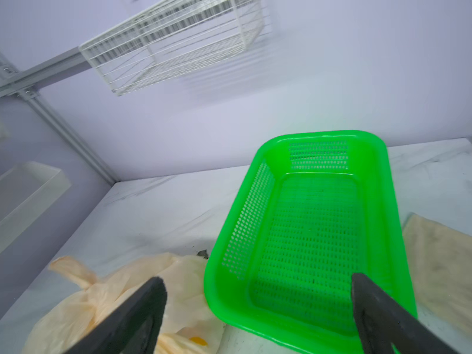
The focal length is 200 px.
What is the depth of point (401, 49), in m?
0.388
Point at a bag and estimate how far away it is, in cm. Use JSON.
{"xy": [192, 328], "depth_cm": 26.6}
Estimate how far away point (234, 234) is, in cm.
35.4
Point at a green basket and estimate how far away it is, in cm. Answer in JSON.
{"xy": [310, 229], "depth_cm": 40.1}
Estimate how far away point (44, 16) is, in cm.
45.2
